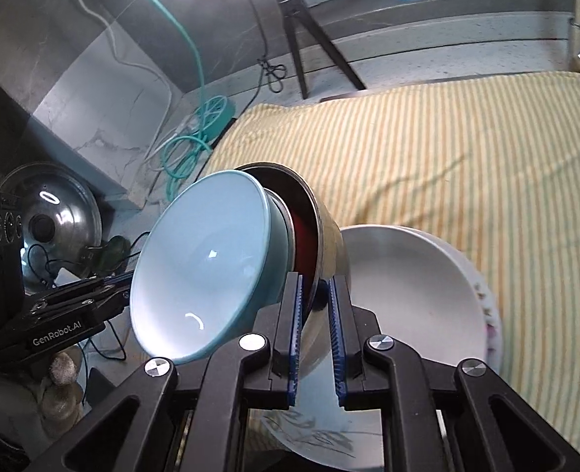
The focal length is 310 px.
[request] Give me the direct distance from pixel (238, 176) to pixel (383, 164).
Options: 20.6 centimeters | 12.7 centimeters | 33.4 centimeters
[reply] 20.6 centimeters
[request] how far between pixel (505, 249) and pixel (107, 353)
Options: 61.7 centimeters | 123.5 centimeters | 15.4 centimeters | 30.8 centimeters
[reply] 61.7 centimeters
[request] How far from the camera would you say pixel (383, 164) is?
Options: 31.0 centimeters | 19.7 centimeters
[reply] 31.0 centimeters
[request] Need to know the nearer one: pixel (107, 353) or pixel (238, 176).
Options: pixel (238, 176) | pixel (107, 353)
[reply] pixel (238, 176)
